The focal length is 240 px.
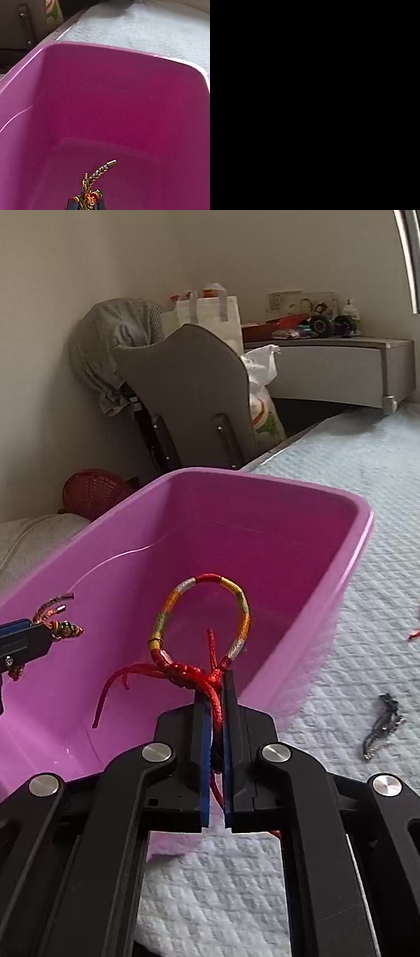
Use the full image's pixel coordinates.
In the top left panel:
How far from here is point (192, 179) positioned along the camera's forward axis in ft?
0.841

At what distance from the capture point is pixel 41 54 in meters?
0.329

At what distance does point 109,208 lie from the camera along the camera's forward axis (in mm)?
342

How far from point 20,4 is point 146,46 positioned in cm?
47.1

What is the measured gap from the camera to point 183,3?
4.238 ft

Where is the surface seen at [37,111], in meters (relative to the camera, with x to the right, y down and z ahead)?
(-0.098, 0.008, 0.344)

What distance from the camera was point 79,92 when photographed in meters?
0.382

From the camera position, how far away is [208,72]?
0.698 m

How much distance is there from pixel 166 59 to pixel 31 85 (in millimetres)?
190

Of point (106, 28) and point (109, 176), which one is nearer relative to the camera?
point (109, 176)

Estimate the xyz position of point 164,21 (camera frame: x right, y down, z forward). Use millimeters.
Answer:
(259, -371, 1003)

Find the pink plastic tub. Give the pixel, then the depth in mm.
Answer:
(14, 181), 291 mm

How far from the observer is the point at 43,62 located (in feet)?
1.101

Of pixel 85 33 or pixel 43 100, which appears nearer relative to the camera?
pixel 43 100

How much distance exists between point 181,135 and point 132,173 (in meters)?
0.113

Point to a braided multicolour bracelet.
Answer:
(89,194)

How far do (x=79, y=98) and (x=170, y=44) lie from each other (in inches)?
21.39

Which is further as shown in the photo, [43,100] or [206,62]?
[206,62]

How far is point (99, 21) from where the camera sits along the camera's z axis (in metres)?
0.907
